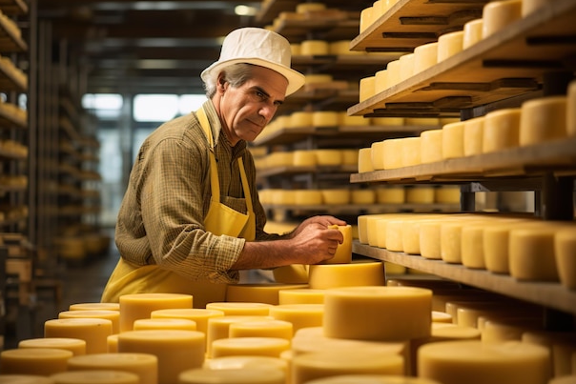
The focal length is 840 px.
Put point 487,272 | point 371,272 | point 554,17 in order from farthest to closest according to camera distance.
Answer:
point 371,272 → point 487,272 → point 554,17

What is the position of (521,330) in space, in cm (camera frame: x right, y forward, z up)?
(64, 232, -38)

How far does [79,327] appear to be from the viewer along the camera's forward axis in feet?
8.45

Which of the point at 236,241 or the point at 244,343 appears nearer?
the point at 244,343

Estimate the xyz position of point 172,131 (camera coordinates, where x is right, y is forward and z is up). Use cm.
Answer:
(-45, 329, 24)

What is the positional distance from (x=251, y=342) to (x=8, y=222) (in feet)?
20.4

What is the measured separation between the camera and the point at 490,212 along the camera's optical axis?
329 centimetres

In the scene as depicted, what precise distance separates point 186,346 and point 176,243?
821 mm

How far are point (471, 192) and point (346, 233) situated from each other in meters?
0.87

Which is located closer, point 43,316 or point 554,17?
point 554,17

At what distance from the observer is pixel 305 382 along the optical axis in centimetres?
184

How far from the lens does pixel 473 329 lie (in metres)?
2.35

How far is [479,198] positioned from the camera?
7724 mm

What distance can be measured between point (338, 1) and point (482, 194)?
2.20m

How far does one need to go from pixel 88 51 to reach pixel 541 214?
15126mm

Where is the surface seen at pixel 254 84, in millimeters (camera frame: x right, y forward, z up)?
(-138, 3415, 438)

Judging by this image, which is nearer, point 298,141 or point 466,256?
point 466,256

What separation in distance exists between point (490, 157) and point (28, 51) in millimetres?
7452

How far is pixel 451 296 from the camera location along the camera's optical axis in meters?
2.93

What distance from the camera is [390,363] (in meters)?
1.85

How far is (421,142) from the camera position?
2.82 meters

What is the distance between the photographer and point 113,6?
1274 centimetres

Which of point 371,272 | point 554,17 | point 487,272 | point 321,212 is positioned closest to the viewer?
point 554,17
